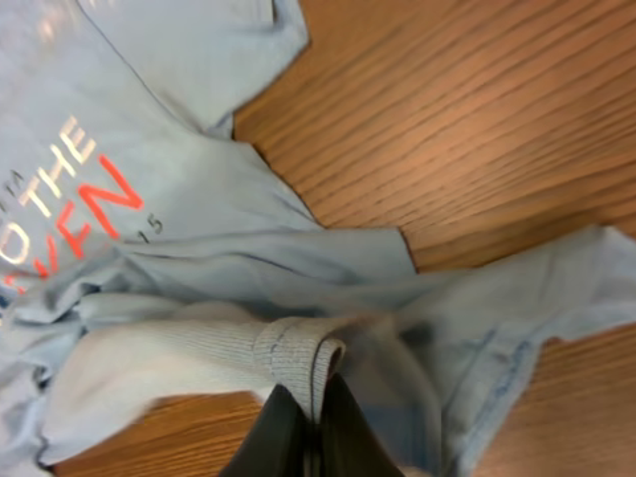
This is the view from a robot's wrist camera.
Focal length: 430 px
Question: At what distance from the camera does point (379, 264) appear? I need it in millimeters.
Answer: 267 millimeters

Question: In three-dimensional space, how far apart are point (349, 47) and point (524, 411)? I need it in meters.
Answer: 0.241 meters

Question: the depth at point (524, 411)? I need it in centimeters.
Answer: 24.9 centimeters

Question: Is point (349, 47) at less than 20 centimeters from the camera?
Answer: nope

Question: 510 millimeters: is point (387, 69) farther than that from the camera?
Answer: nope

